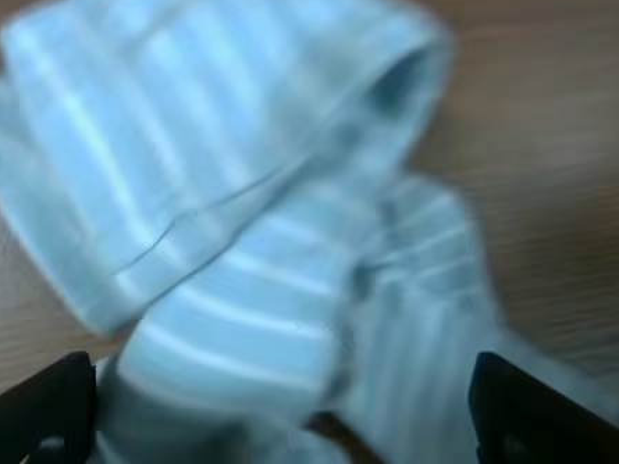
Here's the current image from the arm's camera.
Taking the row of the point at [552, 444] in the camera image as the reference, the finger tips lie above it.
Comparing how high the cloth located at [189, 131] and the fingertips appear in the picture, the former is higher.
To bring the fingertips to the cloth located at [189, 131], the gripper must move 20 millimeters left, 46 millimeters up and 21 millimeters forward.
